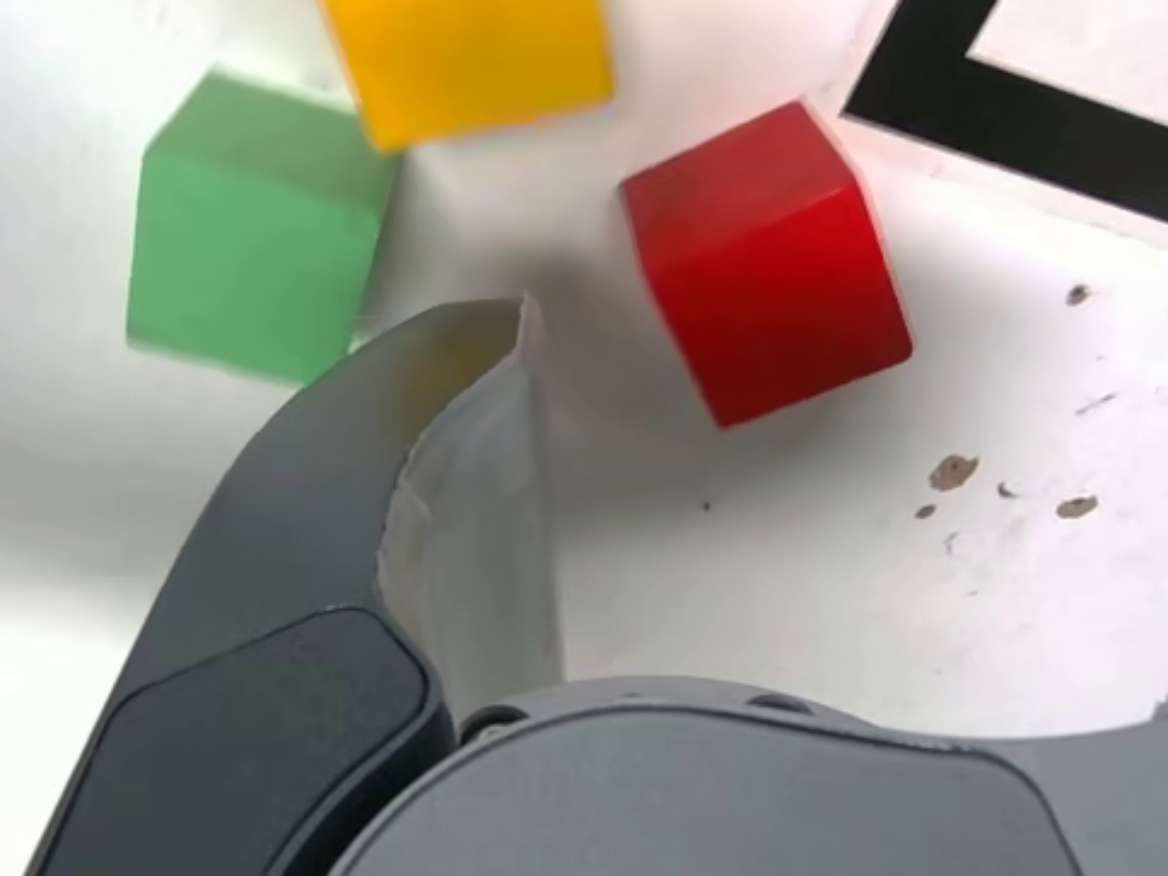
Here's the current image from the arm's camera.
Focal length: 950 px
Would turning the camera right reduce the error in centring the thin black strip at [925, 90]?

yes

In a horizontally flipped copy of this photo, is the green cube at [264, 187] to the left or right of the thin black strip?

right

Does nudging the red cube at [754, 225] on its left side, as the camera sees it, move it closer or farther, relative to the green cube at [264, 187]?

farther

